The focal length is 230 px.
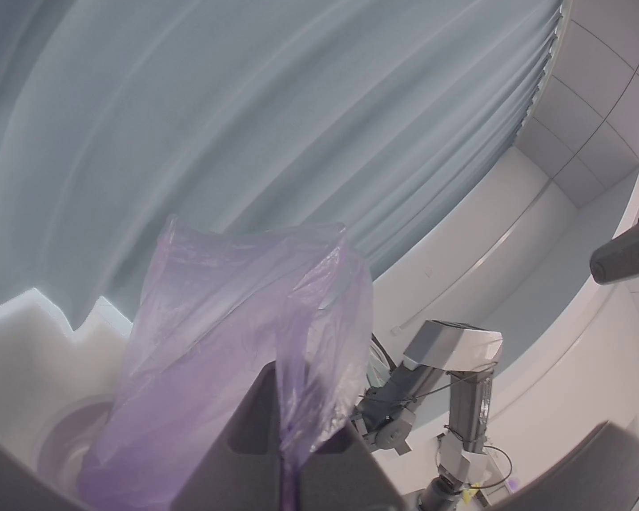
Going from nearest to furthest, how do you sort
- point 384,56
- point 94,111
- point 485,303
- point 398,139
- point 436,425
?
point 94,111 → point 384,56 → point 398,139 → point 436,425 → point 485,303

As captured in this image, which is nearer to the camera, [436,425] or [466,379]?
[466,379]

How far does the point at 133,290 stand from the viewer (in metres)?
0.47

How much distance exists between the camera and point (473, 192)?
2205 millimetres

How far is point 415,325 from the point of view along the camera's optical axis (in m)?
2.34

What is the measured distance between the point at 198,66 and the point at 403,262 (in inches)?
96.70

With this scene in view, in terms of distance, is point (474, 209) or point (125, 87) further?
point (474, 209)

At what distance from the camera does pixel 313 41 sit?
1.039ft

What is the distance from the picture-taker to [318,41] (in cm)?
31.8

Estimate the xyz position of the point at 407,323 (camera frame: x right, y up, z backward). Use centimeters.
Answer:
(94.1, -71.8, -237.3)

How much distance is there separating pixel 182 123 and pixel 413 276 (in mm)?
2474

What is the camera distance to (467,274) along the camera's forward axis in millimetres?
2225

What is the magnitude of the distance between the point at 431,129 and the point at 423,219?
40.22 inches

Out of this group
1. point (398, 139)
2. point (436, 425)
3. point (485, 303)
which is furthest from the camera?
point (485, 303)

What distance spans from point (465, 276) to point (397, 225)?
4.685 ft

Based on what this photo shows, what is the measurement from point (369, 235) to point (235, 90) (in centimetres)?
100.1

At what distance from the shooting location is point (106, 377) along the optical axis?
0.36m

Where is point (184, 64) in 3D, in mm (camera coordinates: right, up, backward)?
(-174, 261, -216)

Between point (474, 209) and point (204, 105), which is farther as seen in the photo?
point (474, 209)

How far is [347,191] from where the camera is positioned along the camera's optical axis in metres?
0.74

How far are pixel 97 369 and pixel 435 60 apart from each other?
117.0cm

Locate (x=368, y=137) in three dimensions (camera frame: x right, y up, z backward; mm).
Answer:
(135, 302, -554)

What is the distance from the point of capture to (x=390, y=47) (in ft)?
1.11
